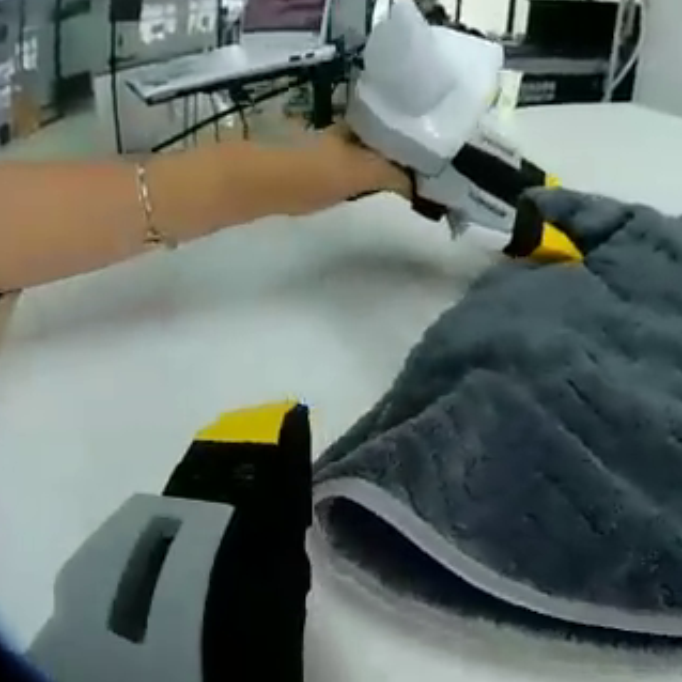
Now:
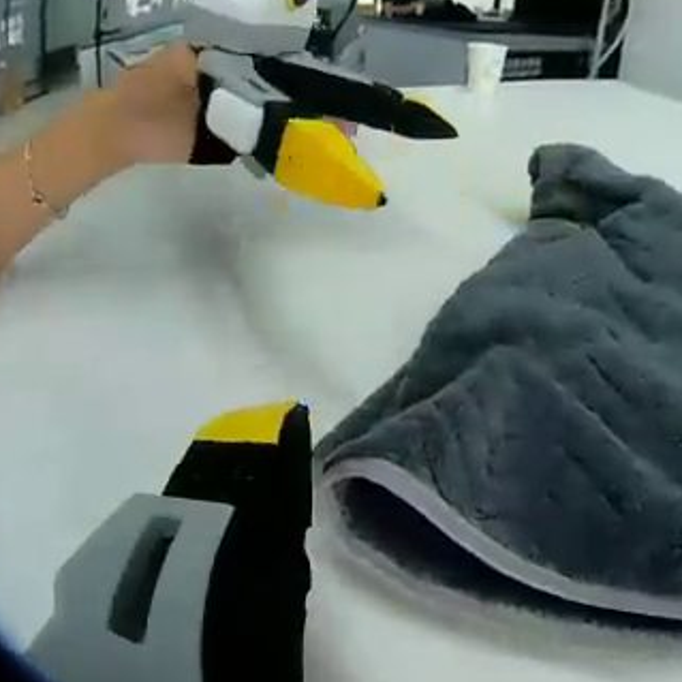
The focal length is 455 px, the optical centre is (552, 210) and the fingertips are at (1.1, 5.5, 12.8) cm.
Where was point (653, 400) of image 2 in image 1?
[631, 421]
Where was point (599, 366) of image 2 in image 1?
[578, 389]
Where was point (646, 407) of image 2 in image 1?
[625, 427]
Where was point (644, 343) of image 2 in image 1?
[624, 363]
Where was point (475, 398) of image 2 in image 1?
[453, 421]
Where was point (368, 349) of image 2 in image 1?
[364, 367]
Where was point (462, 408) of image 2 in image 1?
[440, 431]
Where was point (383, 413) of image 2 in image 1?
[368, 436]
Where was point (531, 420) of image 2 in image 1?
[509, 442]
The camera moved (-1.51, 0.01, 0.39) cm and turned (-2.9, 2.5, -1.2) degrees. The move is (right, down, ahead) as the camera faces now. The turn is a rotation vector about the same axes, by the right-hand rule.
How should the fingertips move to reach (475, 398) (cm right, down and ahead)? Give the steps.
In image 1: (453, 421)
Lens distortion: too large to triangulate
Depth: about 14.2 cm
Right of the camera: about -2.6 cm
Down from the camera: about 6.3 cm
Offset = (right, down, depth) - fingertips = (-2.6, 6.3, 14.2) - (1.1, 5.5, 12.8) = (-3.7, 0.8, 1.4) cm
Is that point where the fingertips would close? maybe
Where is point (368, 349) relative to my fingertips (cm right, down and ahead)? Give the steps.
In image 1: (364, 367)
Lens distortion: too large to triangulate
Depth: about 21.1 cm
Right of the camera: about -9.4 cm
Down from the camera: about 7.1 cm
Offset = (right, down, depth) - fingertips = (-9.4, 7.1, 21.1) - (1.1, 5.5, 12.8) = (-10.5, 1.6, 8.3) cm
Is that point where the fingertips would close? no
